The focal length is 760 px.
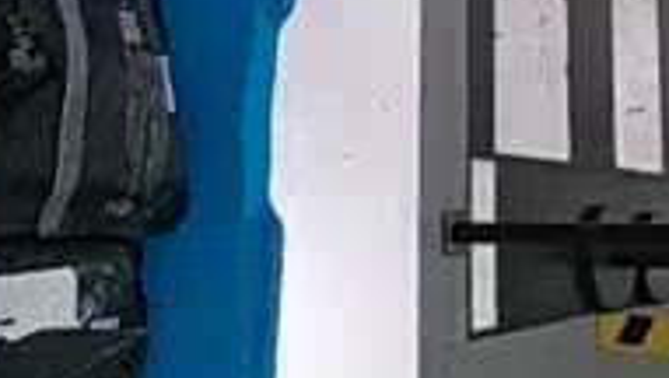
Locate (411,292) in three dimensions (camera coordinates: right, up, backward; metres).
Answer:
(0.050, -0.064, -0.485)

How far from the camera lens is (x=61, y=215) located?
28.7 cm

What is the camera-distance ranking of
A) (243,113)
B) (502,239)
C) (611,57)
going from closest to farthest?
(243,113), (502,239), (611,57)

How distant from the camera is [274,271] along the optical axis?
0.31 m

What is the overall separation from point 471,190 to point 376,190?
1444 millimetres

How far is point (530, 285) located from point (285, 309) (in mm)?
1762

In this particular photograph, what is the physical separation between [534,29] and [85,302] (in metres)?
2.00

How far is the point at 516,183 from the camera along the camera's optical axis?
79.85 inches

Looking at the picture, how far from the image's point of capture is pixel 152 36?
0.31m

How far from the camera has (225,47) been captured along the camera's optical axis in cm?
31.9

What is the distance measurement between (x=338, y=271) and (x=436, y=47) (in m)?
1.42

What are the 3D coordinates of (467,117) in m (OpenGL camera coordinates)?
(0.334, 0.179, -1.872)

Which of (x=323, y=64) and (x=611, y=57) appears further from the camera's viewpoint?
(x=611, y=57)

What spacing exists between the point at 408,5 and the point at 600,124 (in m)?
2.09

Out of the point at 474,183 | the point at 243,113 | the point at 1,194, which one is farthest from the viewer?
the point at 474,183

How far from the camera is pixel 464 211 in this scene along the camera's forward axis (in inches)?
72.98

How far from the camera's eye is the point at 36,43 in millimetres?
282

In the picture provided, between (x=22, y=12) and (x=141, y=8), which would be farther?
(x=141, y=8)

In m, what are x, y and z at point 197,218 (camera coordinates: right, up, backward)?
(-0.054, -0.011, -0.320)

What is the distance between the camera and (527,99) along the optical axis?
2.08m

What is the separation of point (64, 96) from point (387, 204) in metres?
0.23

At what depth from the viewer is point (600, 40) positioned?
2.43 m
